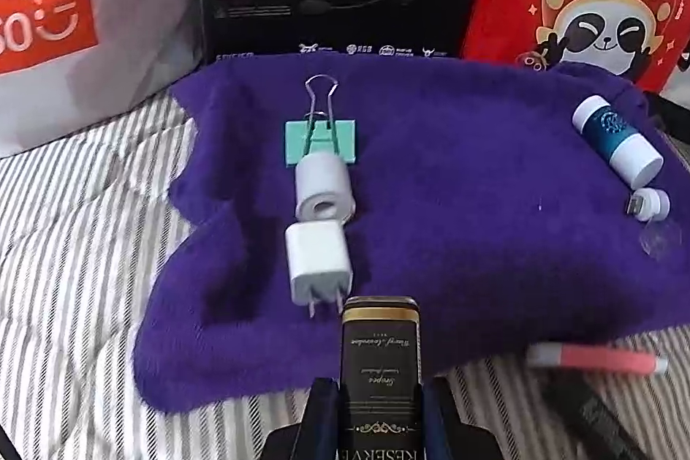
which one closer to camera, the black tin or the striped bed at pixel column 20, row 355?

the black tin

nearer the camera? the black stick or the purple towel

the black stick

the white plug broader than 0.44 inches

yes

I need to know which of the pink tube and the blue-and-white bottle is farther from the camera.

the blue-and-white bottle

